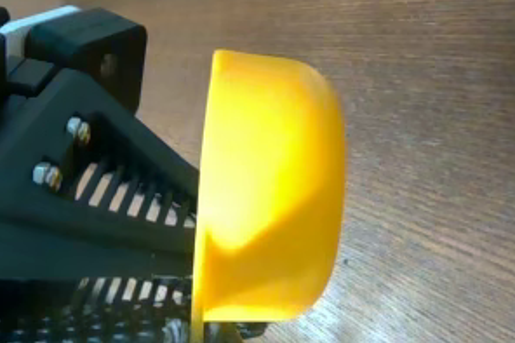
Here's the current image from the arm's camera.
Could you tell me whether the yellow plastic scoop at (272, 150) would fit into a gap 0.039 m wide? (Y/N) Y
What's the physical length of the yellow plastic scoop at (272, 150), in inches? 1.9 in
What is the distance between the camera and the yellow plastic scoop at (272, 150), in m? 0.095 m
